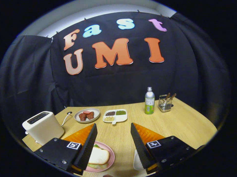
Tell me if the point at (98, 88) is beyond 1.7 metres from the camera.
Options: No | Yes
No
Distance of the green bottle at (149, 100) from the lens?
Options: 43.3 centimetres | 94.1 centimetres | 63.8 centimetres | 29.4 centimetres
43.3 centimetres
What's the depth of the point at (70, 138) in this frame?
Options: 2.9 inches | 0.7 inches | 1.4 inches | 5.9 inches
2.9 inches
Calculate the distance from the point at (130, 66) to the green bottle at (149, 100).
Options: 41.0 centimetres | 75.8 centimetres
41.0 centimetres
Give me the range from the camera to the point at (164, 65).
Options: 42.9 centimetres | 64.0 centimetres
64.0 centimetres
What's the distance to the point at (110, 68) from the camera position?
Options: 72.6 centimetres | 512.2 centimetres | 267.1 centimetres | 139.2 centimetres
72.6 centimetres
